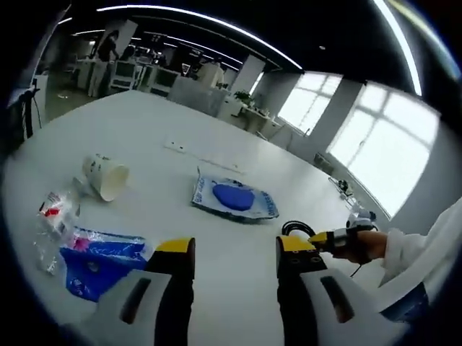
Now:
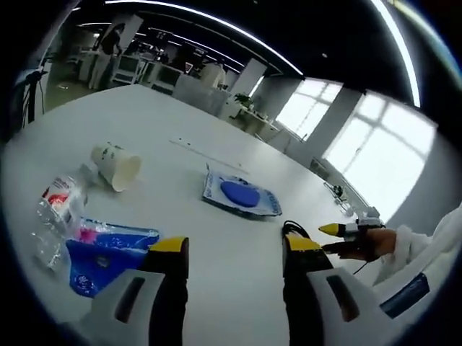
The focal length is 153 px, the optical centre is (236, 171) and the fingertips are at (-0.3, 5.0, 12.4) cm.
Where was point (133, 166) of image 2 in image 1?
[119, 177]
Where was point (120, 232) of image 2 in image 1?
[109, 240]
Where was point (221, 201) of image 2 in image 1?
[212, 206]
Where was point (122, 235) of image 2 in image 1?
[111, 243]
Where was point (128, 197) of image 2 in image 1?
[119, 206]
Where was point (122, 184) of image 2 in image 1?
[110, 194]
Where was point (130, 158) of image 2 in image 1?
[115, 169]
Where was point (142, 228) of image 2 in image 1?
[129, 235]
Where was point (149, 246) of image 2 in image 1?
[135, 253]
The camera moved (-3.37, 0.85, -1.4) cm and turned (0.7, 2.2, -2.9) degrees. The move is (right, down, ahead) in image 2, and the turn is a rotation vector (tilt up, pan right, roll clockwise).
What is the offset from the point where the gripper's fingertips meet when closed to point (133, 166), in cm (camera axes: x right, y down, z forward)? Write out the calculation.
In image 1: (119, 177)
Lens distortion: too large to triangulate
Depth ≈ 20.9 cm
Right of the camera ≈ -16.9 cm
Down from the camera ≈ -0.7 cm
From the fingertips = (right, down, depth) - fingertips = (-16.9, -0.7, 20.9) - (-0.3, 5.0, 12.4) = (-16.6, -5.7, 8.5) cm
Would closing now pinch that exact spot? no
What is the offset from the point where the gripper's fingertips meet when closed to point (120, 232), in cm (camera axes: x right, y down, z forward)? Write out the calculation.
In image 1: (109, 240)
Lens distortion: too large to triangulate
Depth ≈ 14.8 cm
Right of the camera ≈ -15.6 cm
Down from the camera ≈ 8.2 cm
From the fingertips = (right, down, depth) - fingertips = (-15.6, 8.2, 14.8) - (-0.3, 5.0, 12.4) = (-15.3, 3.2, 2.4) cm
Would closing now pinch that exact spot? no
